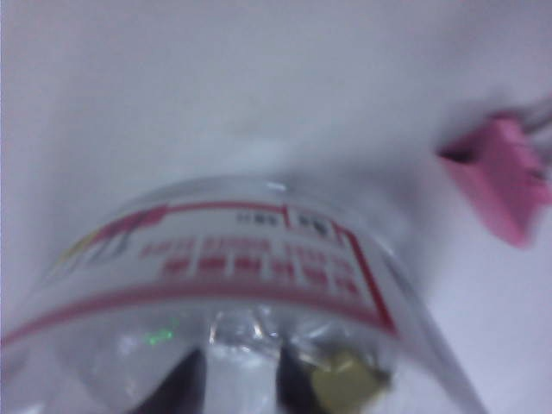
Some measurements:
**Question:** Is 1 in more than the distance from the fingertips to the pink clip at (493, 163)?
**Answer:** nope

